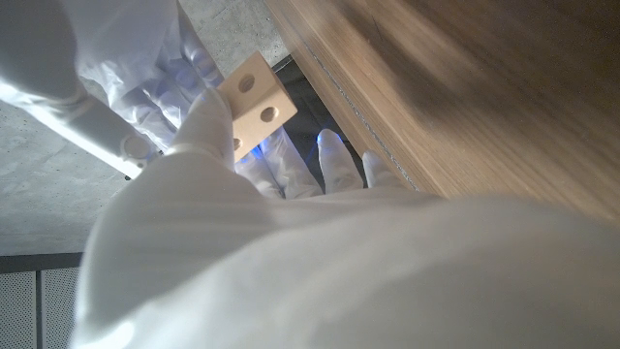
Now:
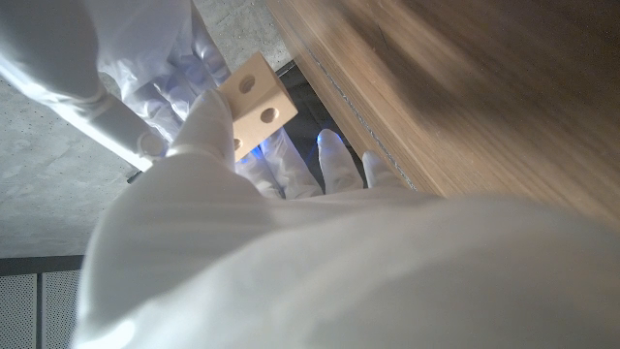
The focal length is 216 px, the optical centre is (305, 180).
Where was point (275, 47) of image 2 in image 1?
[272, 41]
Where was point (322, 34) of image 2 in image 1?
[318, 27]
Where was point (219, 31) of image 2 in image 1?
[215, 25]
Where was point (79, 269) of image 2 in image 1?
[79, 266]
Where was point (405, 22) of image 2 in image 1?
[398, 13]
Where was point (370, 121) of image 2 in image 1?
[366, 114]
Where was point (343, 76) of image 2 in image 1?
[339, 69]
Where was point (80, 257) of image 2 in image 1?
[79, 254]
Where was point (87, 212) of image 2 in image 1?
[85, 209]
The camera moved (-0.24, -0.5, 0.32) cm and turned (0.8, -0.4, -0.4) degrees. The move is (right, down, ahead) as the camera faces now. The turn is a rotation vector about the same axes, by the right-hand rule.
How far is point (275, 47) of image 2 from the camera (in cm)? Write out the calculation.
In image 1: (272, 41)
Lens distortion: small, but non-square pixels can throw off triangulation
Depth ≈ 79.9 cm
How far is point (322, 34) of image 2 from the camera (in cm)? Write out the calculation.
In image 1: (318, 27)
Lens distortion: small, but non-square pixels can throw off triangulation
Depth ≈ 32.5 cm
